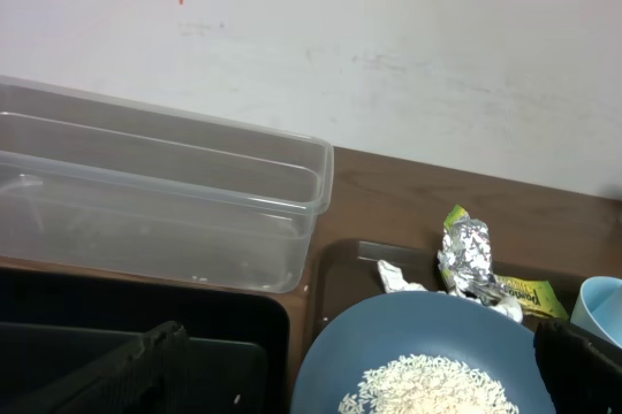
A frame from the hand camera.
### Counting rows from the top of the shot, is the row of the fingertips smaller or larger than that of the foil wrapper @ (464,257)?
Larger.

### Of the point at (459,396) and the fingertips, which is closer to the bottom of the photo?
The point at (459,396).

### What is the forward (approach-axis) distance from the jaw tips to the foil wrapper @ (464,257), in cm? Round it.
24 cm.

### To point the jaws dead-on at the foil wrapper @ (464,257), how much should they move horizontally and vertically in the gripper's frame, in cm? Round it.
10 cm right, 13 cm down.

